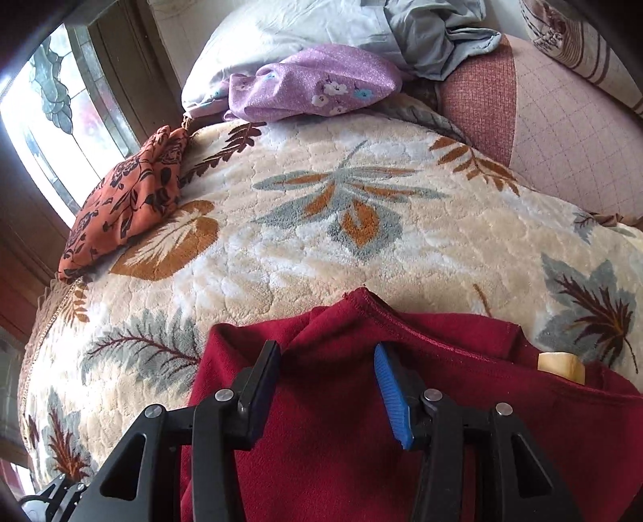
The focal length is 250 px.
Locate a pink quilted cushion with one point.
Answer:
(563, 133)

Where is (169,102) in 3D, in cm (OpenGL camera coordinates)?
(-52.9, 63.3, -55.2)

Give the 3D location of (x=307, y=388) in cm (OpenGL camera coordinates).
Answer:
(-0.8, -4.9, -11.2)

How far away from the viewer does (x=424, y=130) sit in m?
0.224

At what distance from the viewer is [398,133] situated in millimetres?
228

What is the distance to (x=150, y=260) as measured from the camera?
213mm

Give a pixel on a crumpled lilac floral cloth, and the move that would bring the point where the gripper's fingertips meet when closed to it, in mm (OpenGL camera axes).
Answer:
[317, 84], offset (-7, 250, -69)

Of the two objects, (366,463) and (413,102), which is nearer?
(366,463)

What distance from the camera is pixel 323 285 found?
0.158 m

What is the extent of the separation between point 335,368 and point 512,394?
0.314ft

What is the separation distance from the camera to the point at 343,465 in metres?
0.091

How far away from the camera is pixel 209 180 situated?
26.7 cm

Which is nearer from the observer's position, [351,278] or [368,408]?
[368,408]

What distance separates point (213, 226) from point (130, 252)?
131mm

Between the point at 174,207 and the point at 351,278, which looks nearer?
the point at 351,278

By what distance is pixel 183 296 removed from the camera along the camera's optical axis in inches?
6.89

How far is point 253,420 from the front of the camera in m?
0.069

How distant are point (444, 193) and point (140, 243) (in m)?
0.330

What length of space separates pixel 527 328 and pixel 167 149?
463 millimetres
